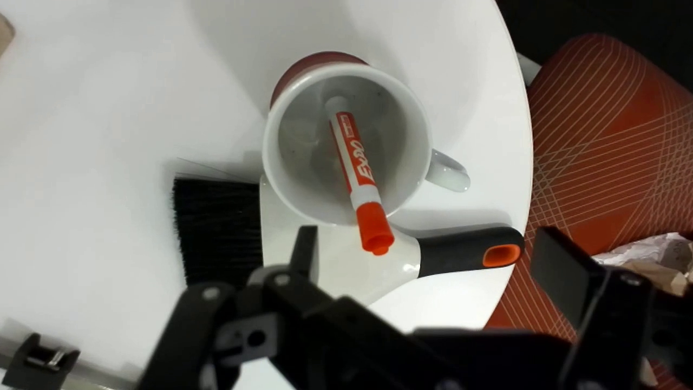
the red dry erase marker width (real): 0.6 in
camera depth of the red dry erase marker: 9.2 in
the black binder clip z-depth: 12.7 in
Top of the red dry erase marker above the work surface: 4.0 in
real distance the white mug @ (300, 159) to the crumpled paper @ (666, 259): 31.3 in
